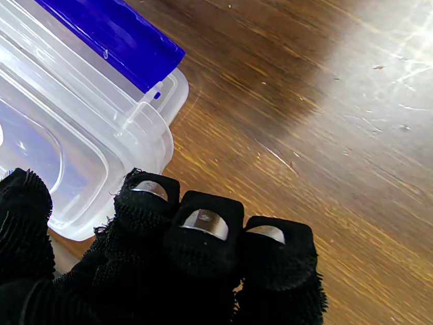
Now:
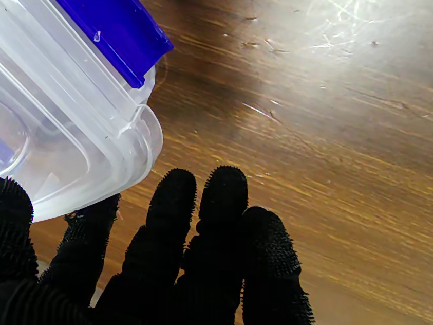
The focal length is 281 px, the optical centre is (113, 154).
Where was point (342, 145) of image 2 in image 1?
[353, 211]
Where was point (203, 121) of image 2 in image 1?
[226, 153]
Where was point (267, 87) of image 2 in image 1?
[293, 140]
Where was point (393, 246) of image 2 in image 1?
[381, 319]
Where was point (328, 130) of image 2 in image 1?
[343, 194]
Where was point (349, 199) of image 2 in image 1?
[348, 262]
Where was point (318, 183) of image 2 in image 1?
[321, 239]
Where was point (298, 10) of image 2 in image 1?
[338, 79]
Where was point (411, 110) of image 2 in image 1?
[428, 198]
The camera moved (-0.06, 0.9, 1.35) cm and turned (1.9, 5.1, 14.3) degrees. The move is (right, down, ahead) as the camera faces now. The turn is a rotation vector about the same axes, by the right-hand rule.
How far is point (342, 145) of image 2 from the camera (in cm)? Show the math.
Same point in image 1: (353, 211)
Lens distortion: small
Without the rotation = (353, 211) rotated by (-1.9, -5.1, -14.3) degrees = (321, 162)
Disparity in x = 321 - 342 = -21 px
Pixels from centre = 321 - 113 = 208 px
Depth = (focal length · move right - pixels from centre · move ahead) / disparity = (281 · (-0.06) - 208 · 1.35) / (-21) = (-16.86 - 280.8) / (-21) = -297.66 / (-21) = 14.2 cm
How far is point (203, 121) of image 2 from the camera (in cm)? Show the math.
Same point in image 1: (226, 153)
Lens distortion: small
Without the rotation = (226, 153) rotated by (-1.9, -5.1, -14.3) degrees = (196, 138)
Disparity in y = 138 - 121 = 17 px
Pixels from centre = 138 - 154 = -16 px
Depth = (focal length · move down - pixels from centre · move ahead) / disparity = (281 · 0.9 - (-16) · 1.35) / 17 = (252.9 - (-21.6)) / 17 = 274.5 / 17 = 16.1 cm
